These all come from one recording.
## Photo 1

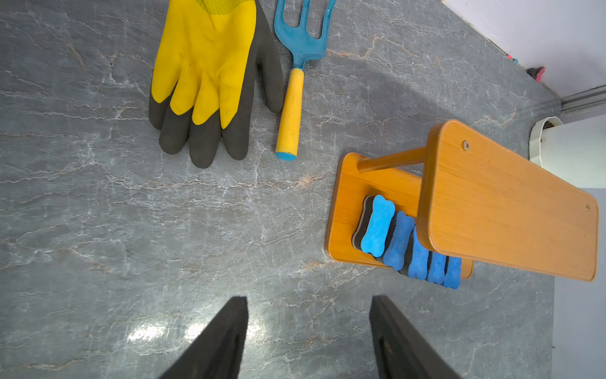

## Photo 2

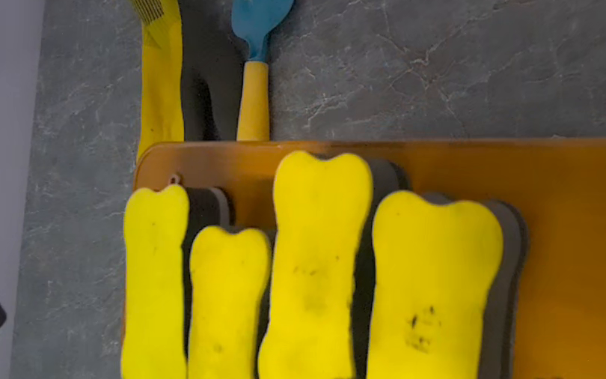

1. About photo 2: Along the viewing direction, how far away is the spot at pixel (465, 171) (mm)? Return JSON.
{"answer_mm": 144}
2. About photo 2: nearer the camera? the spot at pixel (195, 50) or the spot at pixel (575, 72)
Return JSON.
{"answer": "spot at pixel (575, 72)"}
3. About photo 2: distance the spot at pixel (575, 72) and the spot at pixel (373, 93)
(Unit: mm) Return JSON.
{"answer_mm": 138}
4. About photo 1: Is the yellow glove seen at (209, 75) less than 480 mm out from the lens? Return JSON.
{"answer": true}
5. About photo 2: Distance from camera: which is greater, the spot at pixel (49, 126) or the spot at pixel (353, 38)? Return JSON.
{"answer": "spot at pixel (49, 126)"}
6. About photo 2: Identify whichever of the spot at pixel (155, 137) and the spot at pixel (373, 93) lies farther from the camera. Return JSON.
{"answer": "spot at pixel (155, 137)"}
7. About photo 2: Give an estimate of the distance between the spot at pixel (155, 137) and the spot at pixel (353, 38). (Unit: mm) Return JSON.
{"answer_mm": 198}
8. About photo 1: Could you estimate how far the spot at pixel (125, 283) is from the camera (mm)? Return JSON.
{"answer_mm": 195}
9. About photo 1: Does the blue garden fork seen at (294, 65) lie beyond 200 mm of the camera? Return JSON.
{"answer": true}
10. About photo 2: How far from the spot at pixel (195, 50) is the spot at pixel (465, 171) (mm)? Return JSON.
{"answer_mm": 325}
